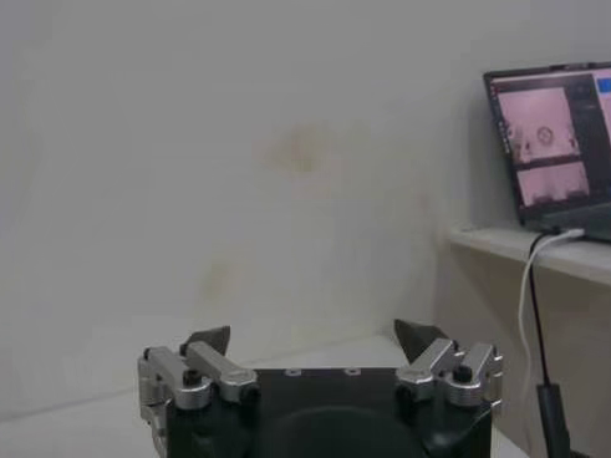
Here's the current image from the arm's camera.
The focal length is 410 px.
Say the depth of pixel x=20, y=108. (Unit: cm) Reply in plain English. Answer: Around 54.1cm.
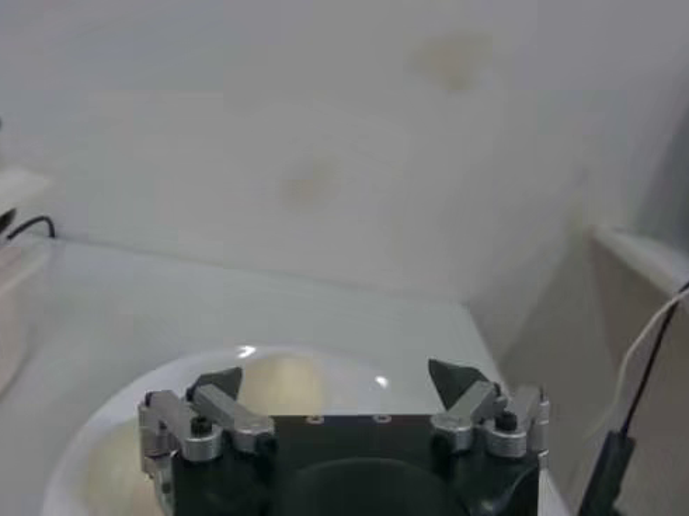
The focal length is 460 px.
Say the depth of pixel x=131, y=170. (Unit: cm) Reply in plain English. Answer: Around 63.4cm.
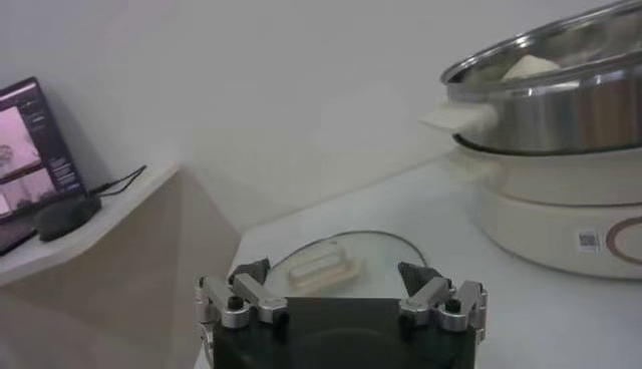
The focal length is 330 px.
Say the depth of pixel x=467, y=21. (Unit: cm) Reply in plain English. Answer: Around 63.4cm.
